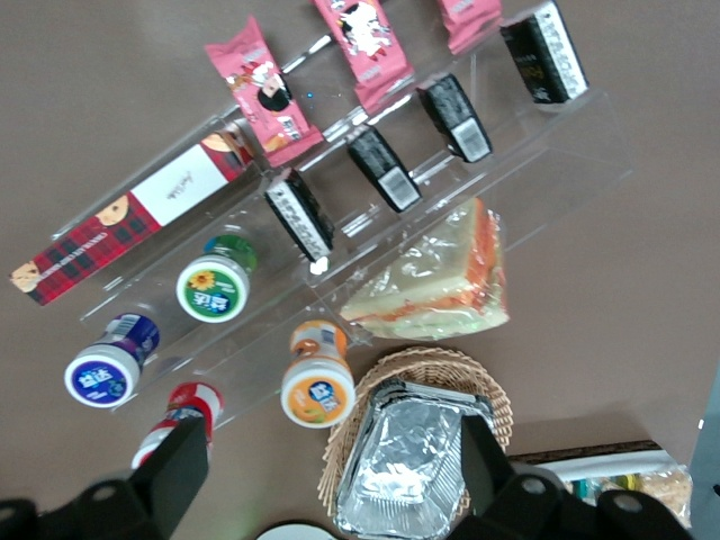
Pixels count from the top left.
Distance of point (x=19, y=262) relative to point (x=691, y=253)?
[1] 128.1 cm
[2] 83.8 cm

[2] 83.8 cm

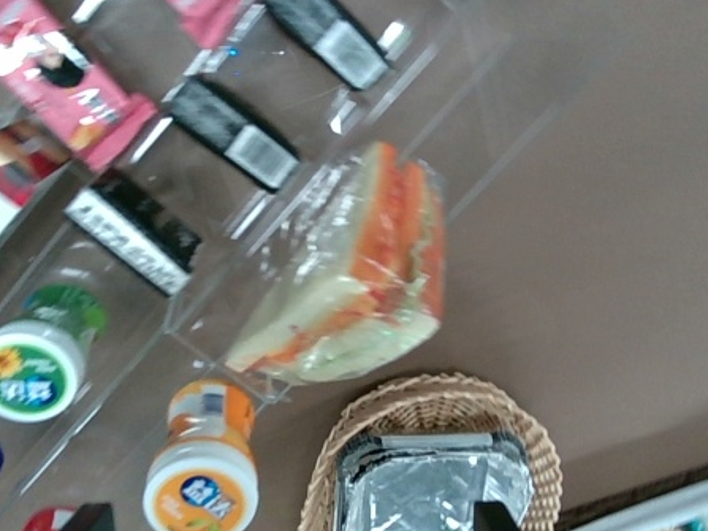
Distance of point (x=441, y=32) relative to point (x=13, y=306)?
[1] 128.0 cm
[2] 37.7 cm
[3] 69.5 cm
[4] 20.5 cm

[2] 37.7 cm

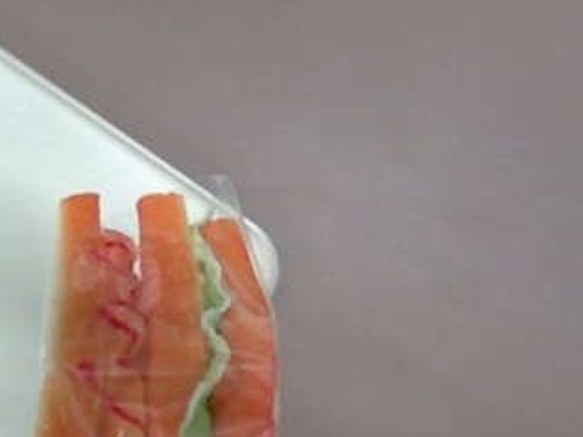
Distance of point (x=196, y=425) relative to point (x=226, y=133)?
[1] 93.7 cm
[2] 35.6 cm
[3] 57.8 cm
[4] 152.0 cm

[2] 35.6 cm

